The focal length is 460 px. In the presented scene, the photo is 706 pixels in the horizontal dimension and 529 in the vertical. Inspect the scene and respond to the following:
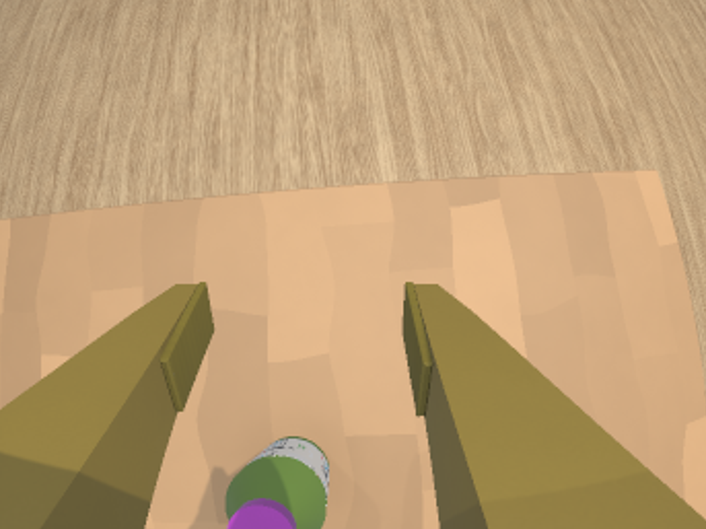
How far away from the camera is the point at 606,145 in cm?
124.3

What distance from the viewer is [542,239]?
39.4 cm

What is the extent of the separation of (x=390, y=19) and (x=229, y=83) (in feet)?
1.81

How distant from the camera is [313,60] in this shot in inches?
50.33

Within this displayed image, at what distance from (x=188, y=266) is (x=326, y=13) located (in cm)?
125.1

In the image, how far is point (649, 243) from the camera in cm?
39.7

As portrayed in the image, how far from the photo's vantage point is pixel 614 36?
1.37 meters

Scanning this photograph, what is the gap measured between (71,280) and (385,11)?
1335mm

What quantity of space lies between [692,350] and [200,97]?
4.263 ft

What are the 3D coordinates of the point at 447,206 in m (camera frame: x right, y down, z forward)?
(0.083, -0.050, 0.399)

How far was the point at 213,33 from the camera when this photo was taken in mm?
1301

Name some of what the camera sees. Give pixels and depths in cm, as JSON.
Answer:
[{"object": "bottle", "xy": [287, 486], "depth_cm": 21.2}]

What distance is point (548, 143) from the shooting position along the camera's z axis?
123.4cm

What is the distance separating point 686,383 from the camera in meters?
0.36

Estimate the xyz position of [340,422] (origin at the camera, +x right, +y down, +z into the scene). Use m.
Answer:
(-0.009, 0.125, 0.350)
